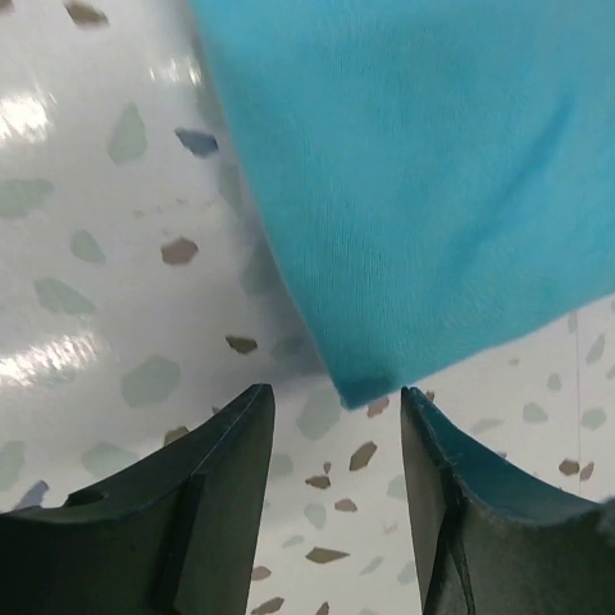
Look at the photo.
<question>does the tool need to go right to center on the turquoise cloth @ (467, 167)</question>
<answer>yep</answer>
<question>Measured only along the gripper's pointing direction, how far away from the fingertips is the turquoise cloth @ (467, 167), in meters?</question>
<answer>Looks like 0.049 meters.</answer>
